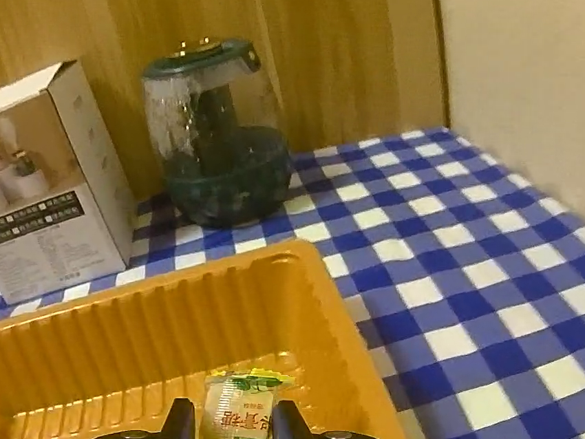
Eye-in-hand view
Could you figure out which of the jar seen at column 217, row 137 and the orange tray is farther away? the jar
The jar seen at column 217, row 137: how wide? 11.3cm
